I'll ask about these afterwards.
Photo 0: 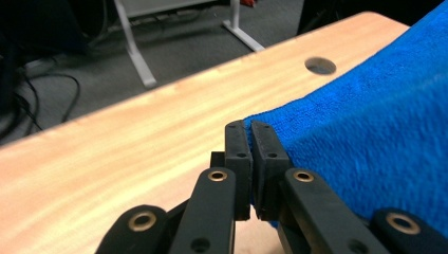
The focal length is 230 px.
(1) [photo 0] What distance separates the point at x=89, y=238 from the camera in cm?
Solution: 20.0 centimetres
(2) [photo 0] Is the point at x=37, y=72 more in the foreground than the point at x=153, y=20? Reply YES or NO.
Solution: YES
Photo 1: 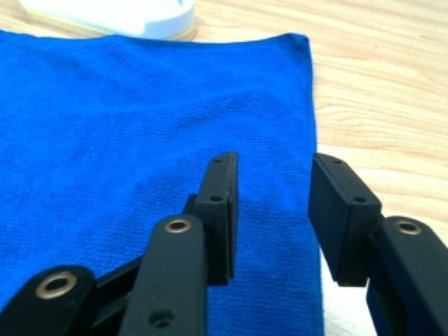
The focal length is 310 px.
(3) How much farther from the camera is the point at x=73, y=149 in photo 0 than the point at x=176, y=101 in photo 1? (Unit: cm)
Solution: 5.2 centimetres
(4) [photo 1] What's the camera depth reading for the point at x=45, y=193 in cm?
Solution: 16.9 centimetres
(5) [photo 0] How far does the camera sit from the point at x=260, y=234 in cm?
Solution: 20.4 centimetres
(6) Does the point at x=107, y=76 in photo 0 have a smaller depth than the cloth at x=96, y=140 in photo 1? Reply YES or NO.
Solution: NO
